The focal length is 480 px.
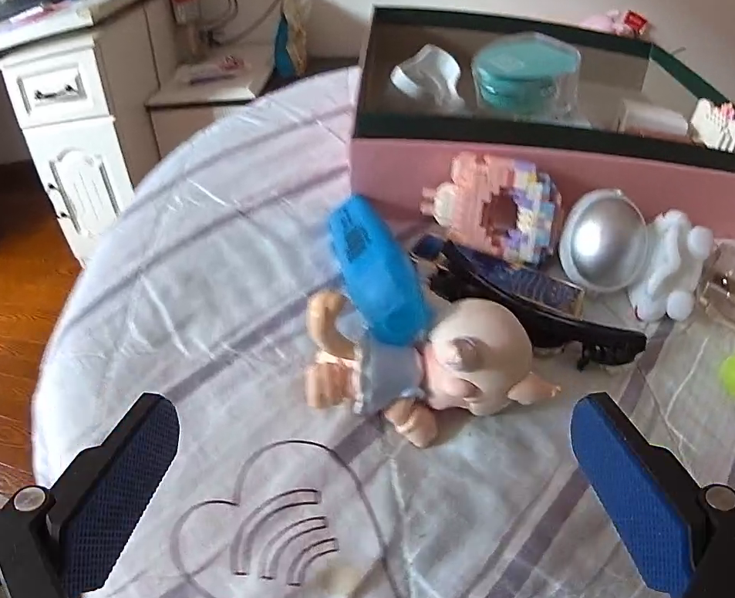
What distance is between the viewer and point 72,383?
0.540 feet

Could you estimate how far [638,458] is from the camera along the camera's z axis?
3.08 inches

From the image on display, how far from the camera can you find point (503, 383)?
0.143m

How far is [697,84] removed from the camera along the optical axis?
0.294m

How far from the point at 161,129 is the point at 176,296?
1072 millimetres

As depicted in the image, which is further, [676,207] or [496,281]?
[676,207]

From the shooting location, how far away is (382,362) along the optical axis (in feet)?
0.489

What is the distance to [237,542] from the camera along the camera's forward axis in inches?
5.01

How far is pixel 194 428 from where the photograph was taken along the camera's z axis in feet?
0.506

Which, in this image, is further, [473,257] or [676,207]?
[676,207]

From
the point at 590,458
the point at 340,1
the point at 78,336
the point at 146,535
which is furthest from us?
the point at 340,1

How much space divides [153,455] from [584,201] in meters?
0.193

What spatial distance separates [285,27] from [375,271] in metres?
1.140

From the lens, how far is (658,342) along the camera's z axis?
0.598ft

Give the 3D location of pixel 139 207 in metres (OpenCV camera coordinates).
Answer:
(-0.130, -0.050, 0.245)

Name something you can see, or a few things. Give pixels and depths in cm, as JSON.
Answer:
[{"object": "teal container", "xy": [524, 76], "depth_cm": 23.0}, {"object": "silver ball", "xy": [600, 241], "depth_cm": 18.6}, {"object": "baby doll", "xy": [443, 365], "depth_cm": 14.5}]

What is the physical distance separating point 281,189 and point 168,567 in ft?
0.643

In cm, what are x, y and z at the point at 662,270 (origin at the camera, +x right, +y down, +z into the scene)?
(12.1, -1.0, 16.9)
